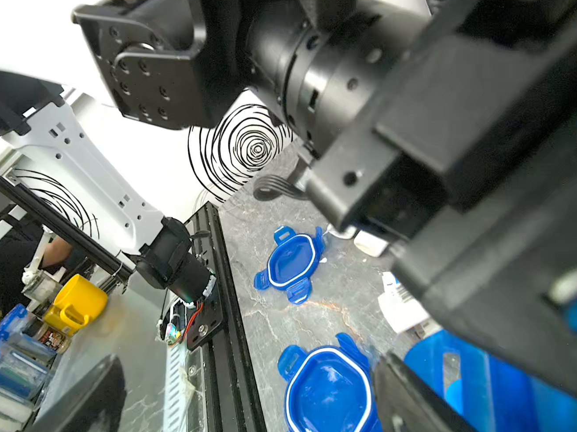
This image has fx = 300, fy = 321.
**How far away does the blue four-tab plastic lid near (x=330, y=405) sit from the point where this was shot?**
26 cm

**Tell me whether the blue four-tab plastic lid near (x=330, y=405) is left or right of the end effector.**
Right

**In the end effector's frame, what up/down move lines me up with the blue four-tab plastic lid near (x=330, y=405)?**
Down by 18 cm

